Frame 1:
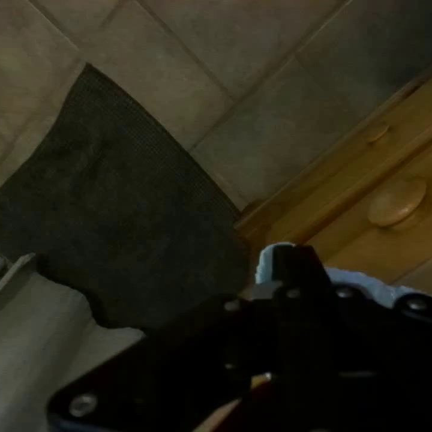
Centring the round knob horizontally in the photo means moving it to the left.
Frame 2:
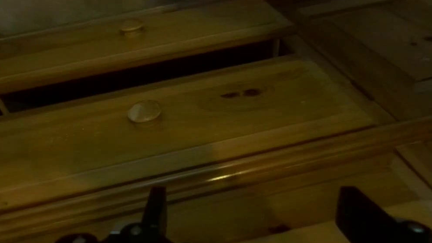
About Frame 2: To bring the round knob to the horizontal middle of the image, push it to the right.
